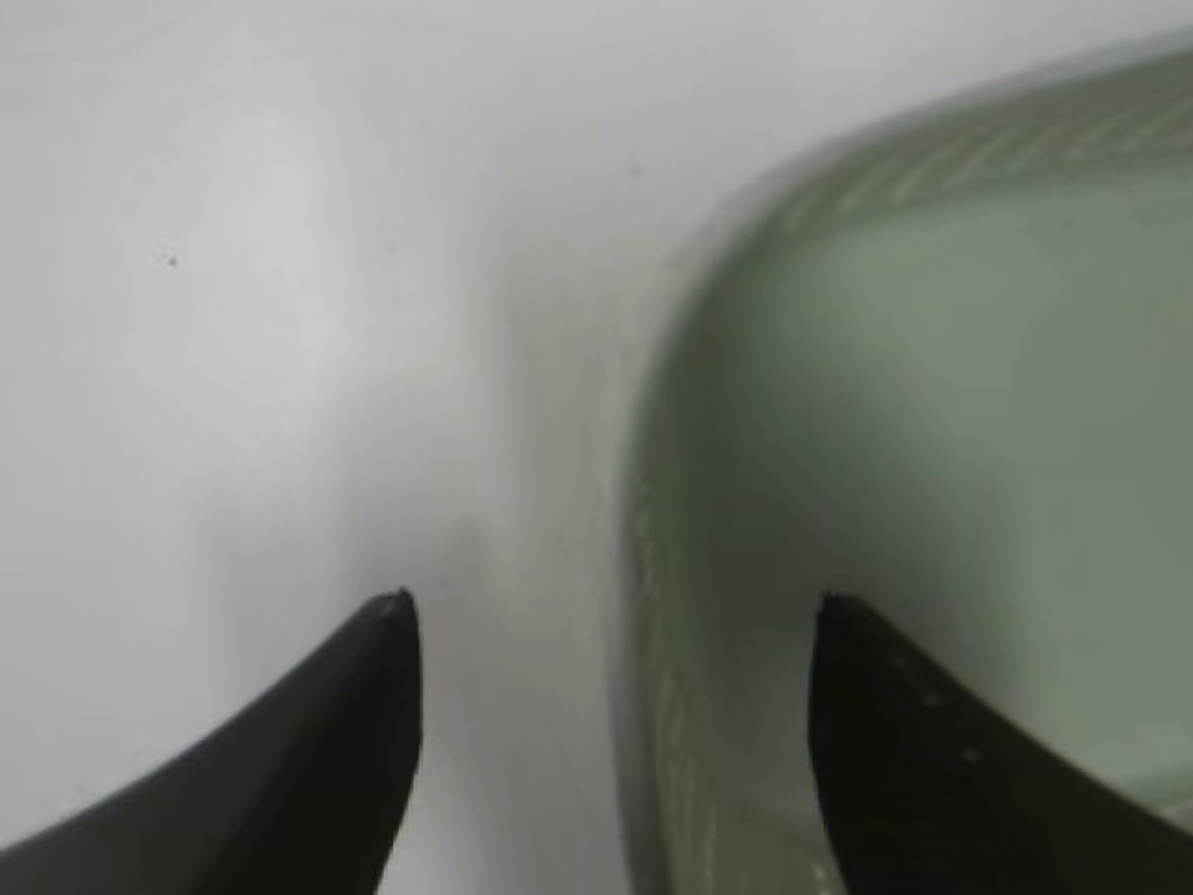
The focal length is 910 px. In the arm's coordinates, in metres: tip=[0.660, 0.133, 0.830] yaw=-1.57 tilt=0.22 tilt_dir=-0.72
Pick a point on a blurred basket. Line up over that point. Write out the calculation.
Blurred basket: pixel (932, 409)
Spot straight below the gripper: (575, 550)
Offset right in the picture: about 0.061 m
Offset up in the picture: about 0.026 m
Picture right, in the arm's axes = (cos(yaw), sin(yaw)) = (cos(-1.57), sin(-1.57)) = (0.001, -1.000)
Picture up, in the arm's axes = (-sin(yaw), cos(yaw)) = (1.000, 0.001)
Move = offset right * picture right + offset up * picture up = 0.061 * (0.001, -1.000) + 0.026 * (1.000, 0.001) = (0.026, -0.061) m
Goal = tip + move = (0.660, 0.133) + (0.026, -0.061) = (0.686, 0.072) m
Distance to move = sqrt(0.026^2 + (-0.061)^2) = 0.066 m
Lined up before the move (within 0.02 m)? 0.066 >= 0.02, so no
